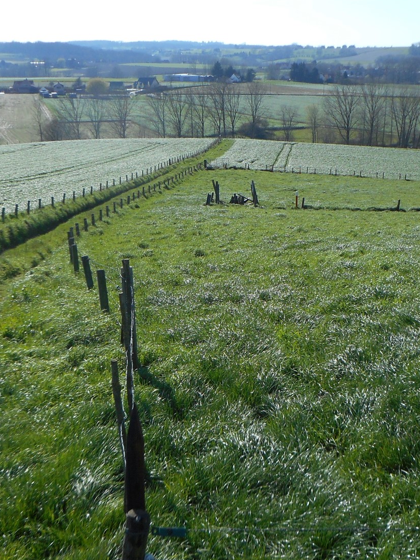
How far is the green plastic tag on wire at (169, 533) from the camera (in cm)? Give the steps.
Endpoints: (151, 532), (187, 532)
Actual size ≈ 24.5 cm
Size in the image = 187 - 151 = 36 px
Focal length ≈ 560 px
Depth = focal length * actual size / size in the image = 560 * 24.5 / 36 = 381.1 cm
